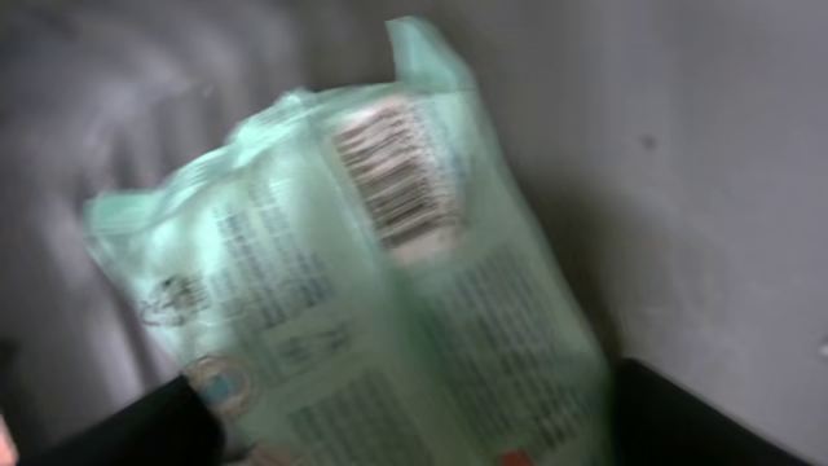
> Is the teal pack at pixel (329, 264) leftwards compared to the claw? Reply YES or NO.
YES
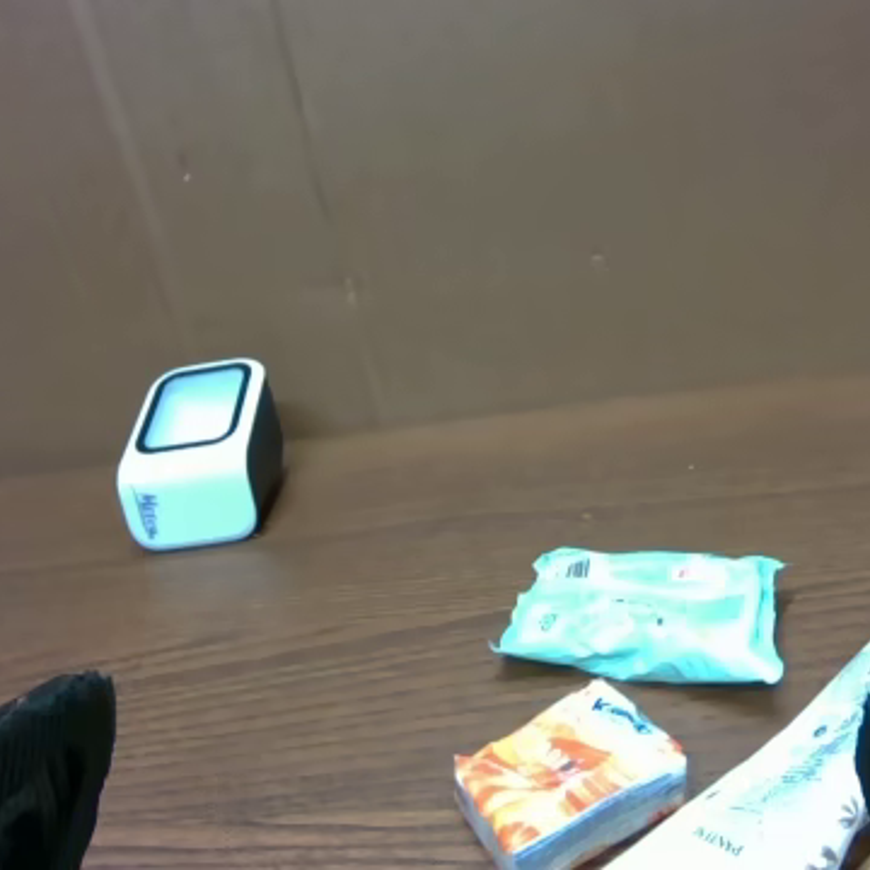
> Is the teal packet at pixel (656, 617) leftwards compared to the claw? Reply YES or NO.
NO
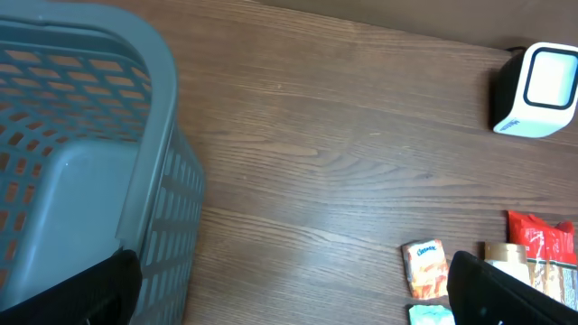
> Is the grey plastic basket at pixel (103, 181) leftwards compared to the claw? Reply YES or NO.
YES
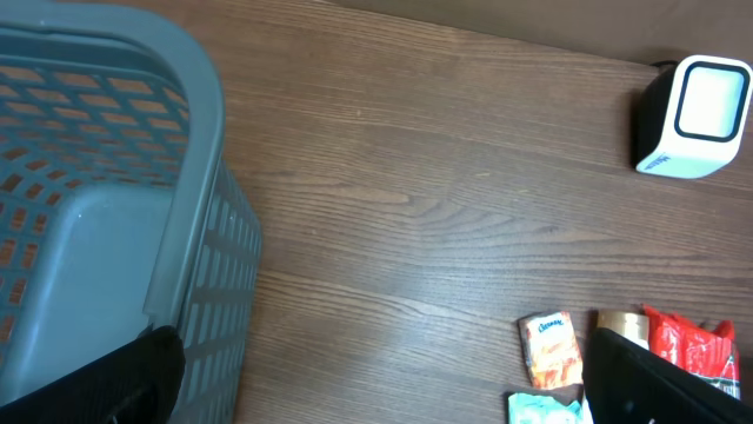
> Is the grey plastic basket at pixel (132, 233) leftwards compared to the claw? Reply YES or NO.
YES
